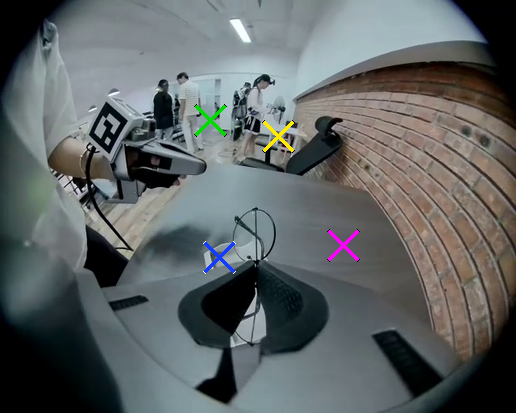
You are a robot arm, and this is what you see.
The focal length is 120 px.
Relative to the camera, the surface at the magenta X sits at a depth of 27 cm.
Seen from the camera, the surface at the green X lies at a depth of 418 cm.
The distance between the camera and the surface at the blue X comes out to 22 cm.
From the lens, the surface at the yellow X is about 203 cm away.
